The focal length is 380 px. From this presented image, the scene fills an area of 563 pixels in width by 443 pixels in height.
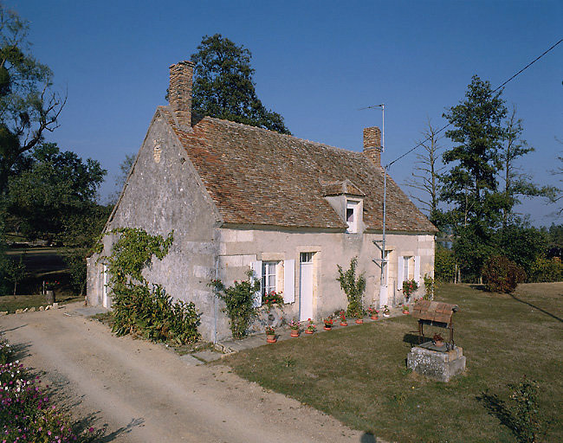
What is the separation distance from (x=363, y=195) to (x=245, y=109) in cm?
1735

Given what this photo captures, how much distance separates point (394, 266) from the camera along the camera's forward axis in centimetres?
1641

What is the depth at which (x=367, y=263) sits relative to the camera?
15172 mm

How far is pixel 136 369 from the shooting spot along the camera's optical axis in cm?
911

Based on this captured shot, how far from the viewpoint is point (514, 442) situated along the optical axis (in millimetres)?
5832

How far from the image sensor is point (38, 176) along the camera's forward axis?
2573cm

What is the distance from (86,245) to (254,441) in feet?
55.8

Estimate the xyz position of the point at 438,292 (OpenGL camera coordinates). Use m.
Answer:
(8.79, -3.95, -21.39)

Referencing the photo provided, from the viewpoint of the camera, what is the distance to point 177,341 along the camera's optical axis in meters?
10.7

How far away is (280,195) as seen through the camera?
43.3 feet

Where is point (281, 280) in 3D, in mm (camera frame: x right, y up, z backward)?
(-14, -1903, -12266)

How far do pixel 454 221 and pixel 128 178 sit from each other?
73.4 ft

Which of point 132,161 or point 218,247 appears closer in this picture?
point 218,247

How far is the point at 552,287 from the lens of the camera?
22688mm

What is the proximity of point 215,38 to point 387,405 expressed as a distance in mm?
28792

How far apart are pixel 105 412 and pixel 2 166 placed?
76.6 ft

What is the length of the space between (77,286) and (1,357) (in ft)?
43.7

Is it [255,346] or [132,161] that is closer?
[255,346]

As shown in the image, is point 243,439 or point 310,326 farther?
point 310,326

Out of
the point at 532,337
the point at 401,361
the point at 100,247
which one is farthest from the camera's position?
the point at 100,247

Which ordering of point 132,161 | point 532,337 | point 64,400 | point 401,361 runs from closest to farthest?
1. point 64,400
2. point 401,361
3. point 532,337
4. point 132,161

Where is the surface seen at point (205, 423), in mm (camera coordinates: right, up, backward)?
(-1281, -3418, -6465)

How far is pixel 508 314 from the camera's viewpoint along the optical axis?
15.6 meters
